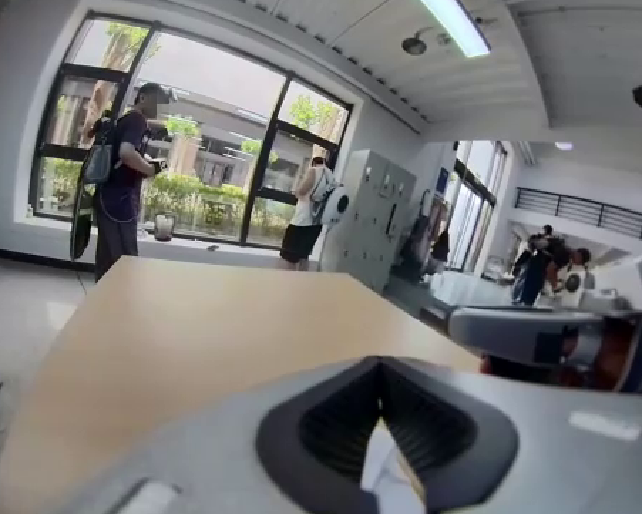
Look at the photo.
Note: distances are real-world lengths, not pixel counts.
| point-to-point distance the spot at column 261, row 332–the spot at column 497, row 168 | 702 cm |
| est. distance the spot at column 456, row 238 to the spot at column 362, row 154 | 377 cm |
| the spot at column 261, row 332 camera range | 49 cm |
